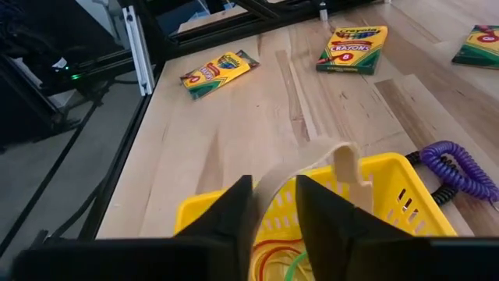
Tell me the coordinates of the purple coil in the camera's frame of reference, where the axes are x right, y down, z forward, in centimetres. (15.2, 3.0, 17.3)
